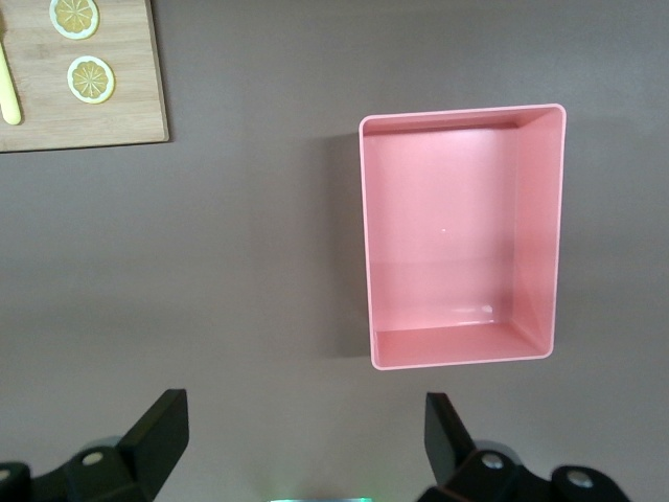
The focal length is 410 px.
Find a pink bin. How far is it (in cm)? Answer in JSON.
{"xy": [463, 183], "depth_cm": 57.6}
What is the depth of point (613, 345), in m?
0.635
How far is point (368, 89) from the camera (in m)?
0.549
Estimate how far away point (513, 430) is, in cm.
66.8
